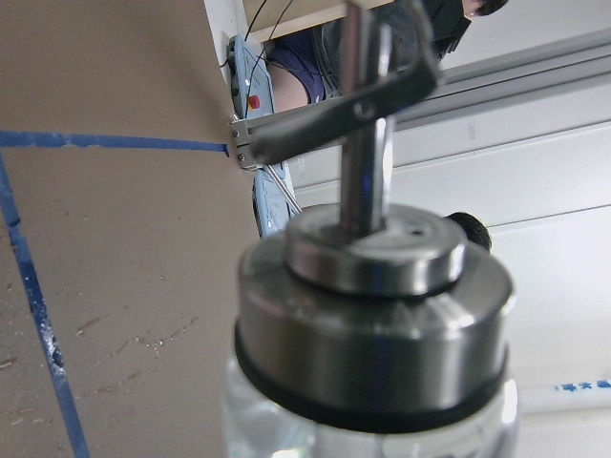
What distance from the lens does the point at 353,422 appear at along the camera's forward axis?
189 mm

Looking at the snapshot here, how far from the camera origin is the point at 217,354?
0.455m

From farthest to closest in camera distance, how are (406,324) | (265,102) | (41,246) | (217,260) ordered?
(265,102)
(217,260)
(41,246)
(406,324)

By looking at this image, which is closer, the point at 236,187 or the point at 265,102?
the point at 236,187

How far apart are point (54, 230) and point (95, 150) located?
0.260 ft

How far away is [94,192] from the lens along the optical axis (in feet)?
1.053

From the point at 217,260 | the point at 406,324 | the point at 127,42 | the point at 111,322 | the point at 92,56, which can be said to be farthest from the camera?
the point at 217,260

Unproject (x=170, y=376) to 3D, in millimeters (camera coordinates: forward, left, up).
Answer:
(368, 114, -124)

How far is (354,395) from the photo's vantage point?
0.612ft

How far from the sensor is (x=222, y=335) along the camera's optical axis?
47.5 centimetres

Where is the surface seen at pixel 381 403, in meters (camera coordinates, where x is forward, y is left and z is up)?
(0.186, -0.032, -0.074)

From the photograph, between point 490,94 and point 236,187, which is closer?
point 490,94

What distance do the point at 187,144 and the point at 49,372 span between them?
11.16 inches

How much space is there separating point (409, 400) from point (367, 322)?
1.55 inches

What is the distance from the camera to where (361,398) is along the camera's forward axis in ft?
0.611

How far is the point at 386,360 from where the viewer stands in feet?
0.597

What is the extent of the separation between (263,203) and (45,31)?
24.91 inches

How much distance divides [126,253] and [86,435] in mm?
130

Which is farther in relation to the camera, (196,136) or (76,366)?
(196,136)

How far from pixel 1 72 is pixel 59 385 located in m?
0.188

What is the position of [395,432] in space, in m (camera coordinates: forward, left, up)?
(0.189, -0.038, -0.088)

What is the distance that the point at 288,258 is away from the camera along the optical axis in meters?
0.217

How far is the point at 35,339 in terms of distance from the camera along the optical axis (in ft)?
0.818
